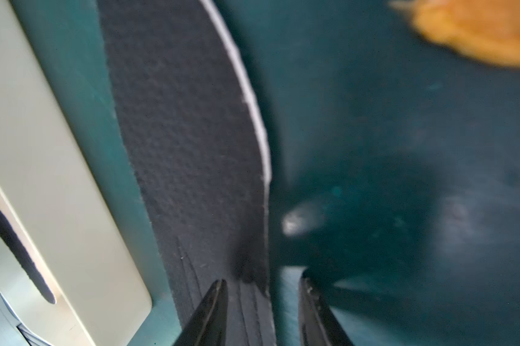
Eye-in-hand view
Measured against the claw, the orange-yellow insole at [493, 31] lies right.
